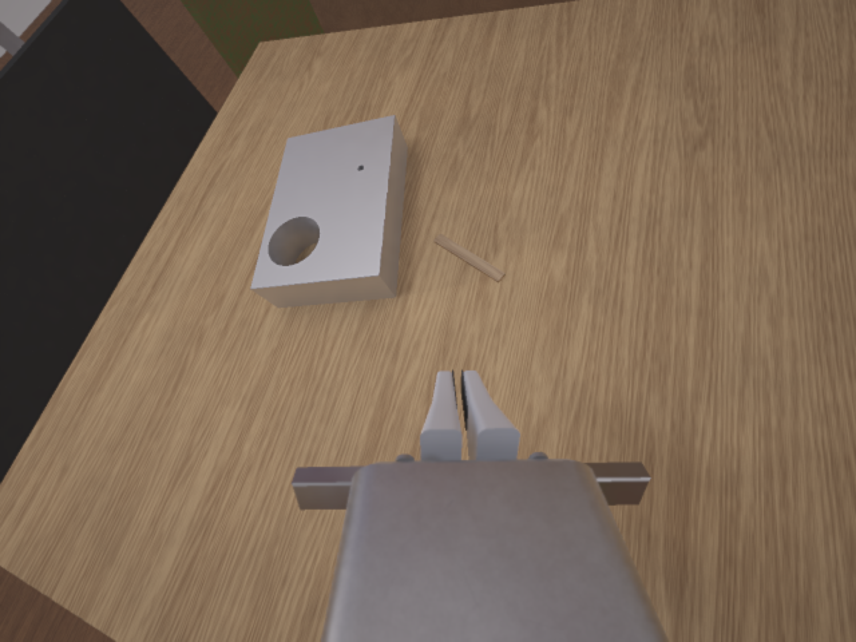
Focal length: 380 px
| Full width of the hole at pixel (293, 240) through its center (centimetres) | 5 |
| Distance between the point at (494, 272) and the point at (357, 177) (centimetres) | 16 |
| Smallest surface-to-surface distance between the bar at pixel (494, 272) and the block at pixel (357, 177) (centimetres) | 3 |
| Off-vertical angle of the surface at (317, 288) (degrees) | 2 |
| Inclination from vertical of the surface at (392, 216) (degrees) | 0 |
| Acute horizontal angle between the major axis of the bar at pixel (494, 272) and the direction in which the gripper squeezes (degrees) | 43 |
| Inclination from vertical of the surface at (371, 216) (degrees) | 90 |
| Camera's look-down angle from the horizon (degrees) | 62 |
